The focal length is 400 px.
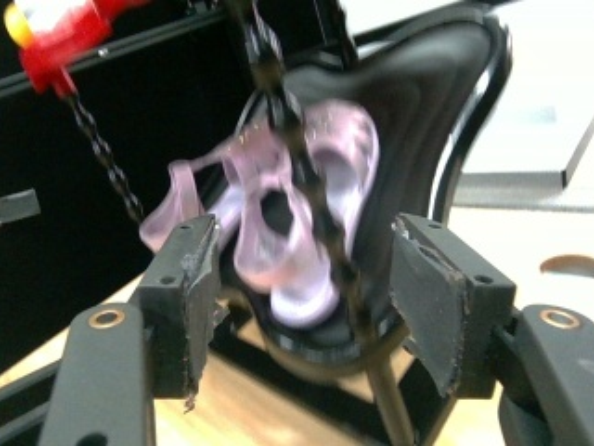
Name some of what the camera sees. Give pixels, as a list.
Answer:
- sandals (288, 218)

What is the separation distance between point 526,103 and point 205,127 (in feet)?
3.80

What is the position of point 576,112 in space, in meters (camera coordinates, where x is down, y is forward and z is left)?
(-0.412, 1.559, -1.038)

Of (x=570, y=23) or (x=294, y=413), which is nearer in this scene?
(x=294, y=413)

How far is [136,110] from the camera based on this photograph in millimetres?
1249

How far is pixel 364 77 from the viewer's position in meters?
0.37

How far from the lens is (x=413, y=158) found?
0.29 metres

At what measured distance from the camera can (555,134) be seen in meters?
1.50

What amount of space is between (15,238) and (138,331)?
1237 millimetres

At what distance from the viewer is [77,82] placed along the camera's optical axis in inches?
43.95

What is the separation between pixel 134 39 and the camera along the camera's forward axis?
1.17 meters

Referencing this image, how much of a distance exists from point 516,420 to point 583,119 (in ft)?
6.32

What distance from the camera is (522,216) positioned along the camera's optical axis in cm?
45.5

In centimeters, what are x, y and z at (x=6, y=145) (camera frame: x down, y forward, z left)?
(-20.2, 100.6, 76.3)

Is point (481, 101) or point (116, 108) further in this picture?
point (116, 108)

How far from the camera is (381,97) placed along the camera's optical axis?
0.34 m

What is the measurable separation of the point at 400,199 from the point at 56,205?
1124 mm

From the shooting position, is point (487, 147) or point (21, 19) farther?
point (487, 147)
